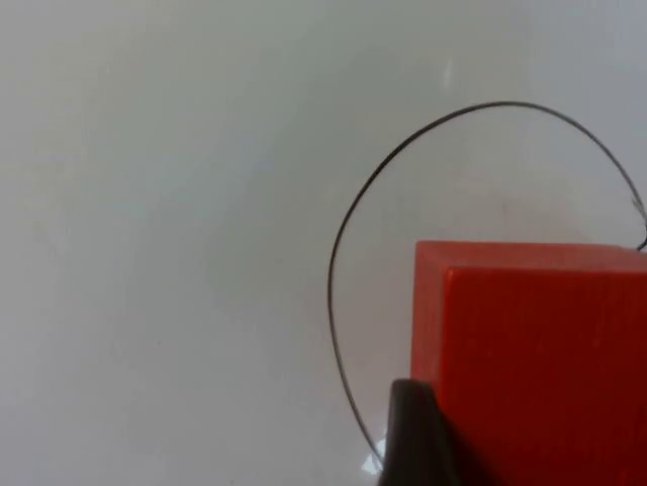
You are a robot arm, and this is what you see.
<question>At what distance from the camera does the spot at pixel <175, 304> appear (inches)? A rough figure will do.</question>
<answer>approx. 6in</answer>
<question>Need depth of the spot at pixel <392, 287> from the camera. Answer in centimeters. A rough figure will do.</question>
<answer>approx. 16cm</answer>
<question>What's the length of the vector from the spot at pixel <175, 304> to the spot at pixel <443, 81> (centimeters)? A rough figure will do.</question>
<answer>approx. 9cm</answer>
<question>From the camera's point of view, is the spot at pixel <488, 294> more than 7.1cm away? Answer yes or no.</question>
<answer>yes</answer>
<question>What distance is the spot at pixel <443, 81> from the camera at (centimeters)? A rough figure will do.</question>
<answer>approx. 16cm</answer>
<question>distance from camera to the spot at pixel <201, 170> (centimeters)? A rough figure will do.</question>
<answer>approx. 16cm</answer>
